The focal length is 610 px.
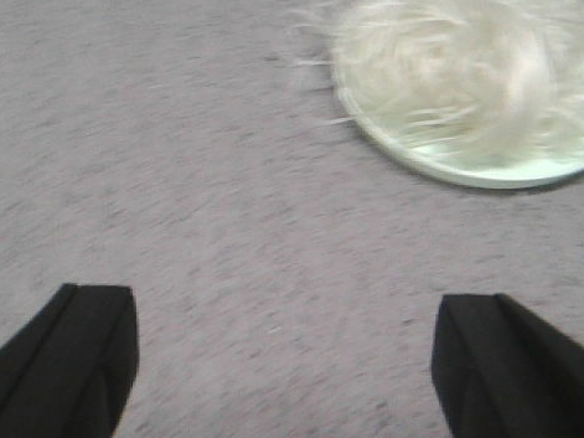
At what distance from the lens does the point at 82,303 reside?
10.3cm

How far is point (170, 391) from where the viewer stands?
0.274 m

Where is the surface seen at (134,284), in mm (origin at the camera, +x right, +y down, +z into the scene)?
(-78, 33, 305)

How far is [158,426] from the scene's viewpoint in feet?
0.870

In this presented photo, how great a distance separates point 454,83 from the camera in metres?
0.313

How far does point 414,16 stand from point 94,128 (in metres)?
0.199

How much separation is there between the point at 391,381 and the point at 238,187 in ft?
0.438

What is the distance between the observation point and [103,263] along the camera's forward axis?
31.3 centimetres

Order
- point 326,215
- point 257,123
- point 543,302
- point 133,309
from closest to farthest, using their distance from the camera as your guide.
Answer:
point 133,309
point 543,302
point 326,215
point 257,123

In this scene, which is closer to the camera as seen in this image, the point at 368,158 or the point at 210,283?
the point at 210,283

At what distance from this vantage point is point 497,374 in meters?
0.089

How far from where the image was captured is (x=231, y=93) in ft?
1.266

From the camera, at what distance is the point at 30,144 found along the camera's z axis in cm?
36.1

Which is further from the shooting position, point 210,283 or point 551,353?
point 210,283

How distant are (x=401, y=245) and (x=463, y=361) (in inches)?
8.75

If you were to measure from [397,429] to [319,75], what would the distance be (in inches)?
8.95

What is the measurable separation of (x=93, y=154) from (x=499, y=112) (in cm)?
22.7

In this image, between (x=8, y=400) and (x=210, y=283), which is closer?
(x=8, y=400)

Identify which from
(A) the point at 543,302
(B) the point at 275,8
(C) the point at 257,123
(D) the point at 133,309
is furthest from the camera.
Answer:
(B) the point at 275,8

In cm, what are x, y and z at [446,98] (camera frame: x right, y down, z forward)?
(8.1, -6.3, 31.6)

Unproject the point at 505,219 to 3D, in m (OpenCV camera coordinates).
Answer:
(0.114, 0.000, 0.326)

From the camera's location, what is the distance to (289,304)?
0.978 feet

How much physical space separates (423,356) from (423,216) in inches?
3.12
